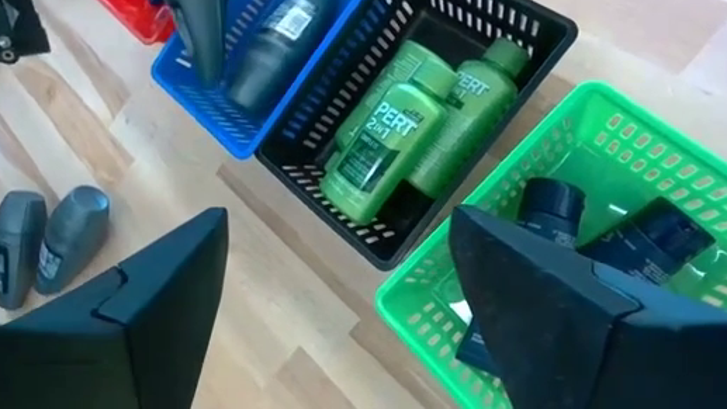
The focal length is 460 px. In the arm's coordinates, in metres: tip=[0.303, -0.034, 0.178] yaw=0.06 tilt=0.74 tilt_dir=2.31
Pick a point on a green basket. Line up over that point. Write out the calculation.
Green basket: at (625, 149)
Where the gripper would land: (480, 240)
Gap right in the picture: about 0.075 m
Gap up in the picture: about 0.045 m
Picture right, in the arm's axes = (cos(yaw), sin(yaw)) = (cos(0.06), sin(0.06)) = (0.998, 0.060)
Picture up, in the arm's axes = (-sin(yaw), cos(yaw)) = (-0.060, 0.998)
Move = gap right * picture right + gap up * picture up = 0.075 * (0.998, 0.060) + 0.045 * (-0.060, 0.998) = (0.072, 0.049) m
Target = tip + move = (0.303, -0.034) + (0.072, 0.049) = (0.375, 0.015) m
Length of the move = sqrt(0.072^2 + 0.049^2) = 0.087 m
Lined up before the move (within 0.02 m)? 0.087 >= 0.02, so no
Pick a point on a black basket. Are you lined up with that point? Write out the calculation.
Black basket: at (492, 7)
Where the gripper would land: (480, 240)
Gap right in the picture: about 0.021 m
Gap up in the picture: about 0.125 m
Picture right, in the arm's axes = (cos(yaw), sin(yaw)) = (cos(0.06), sin(0.06)) = (0.998, 0.060)
Picture up, in the arm's axes = (-sin(yaw), cos(yaw)) = (-0.060, 0.998)
Move = gap right * picture right + gap up * picture up = 0.021 * (0.998, 0.060) + 0.125 * (-0.060, 0.998) = (0.013, 0.126) m
Target = tip + move = (0.303, -0.034) + (0.013, 0.126) = (0.316, 0.092) m
Length of the move = sqrt(0.013^2 + 0.126^2) = 0.127 m
Lined up (within 0.02 m)? 0.127 >= 0.02, so no
